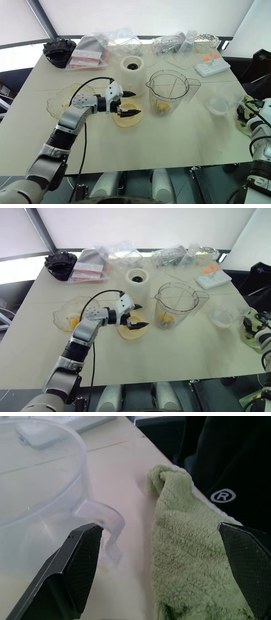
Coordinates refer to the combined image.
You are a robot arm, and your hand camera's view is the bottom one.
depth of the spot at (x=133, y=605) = 5.3 inches.
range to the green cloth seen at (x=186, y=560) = 5.2 inches.
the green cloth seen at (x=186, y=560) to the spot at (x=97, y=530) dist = 3.1 inches.
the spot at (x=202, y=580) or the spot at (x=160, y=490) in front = The spot at (x=202, y=580).
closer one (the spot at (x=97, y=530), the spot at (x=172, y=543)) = The spot at (x=97, y=530).
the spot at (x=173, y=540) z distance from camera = 5.7 inches.
